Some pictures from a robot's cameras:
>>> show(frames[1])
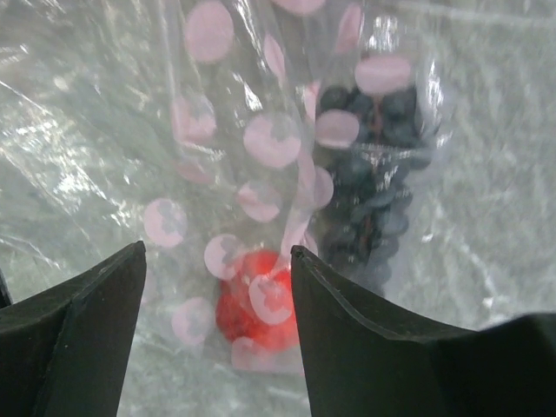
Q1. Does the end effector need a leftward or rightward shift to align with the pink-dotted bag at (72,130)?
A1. Left.

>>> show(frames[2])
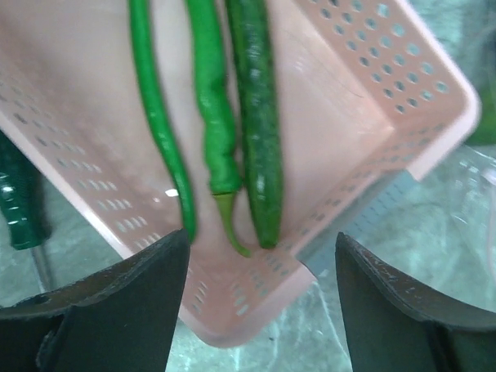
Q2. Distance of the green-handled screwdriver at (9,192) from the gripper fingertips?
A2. 0.182 m.

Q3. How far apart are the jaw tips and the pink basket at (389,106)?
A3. 0.179 m.

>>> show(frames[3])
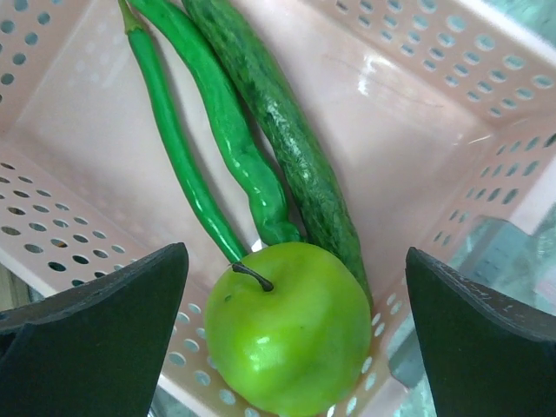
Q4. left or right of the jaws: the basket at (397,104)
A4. Right.

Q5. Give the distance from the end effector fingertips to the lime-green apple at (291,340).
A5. 0.036 m.

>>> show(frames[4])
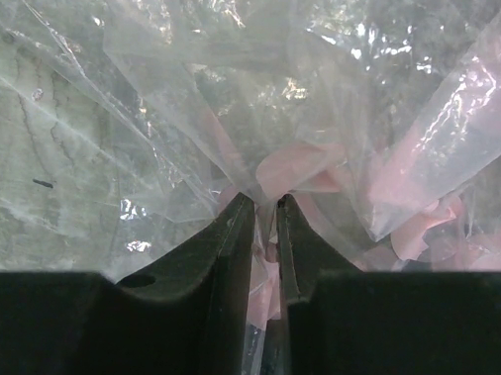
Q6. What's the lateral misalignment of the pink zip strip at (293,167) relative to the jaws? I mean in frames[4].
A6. 0.011 m right.

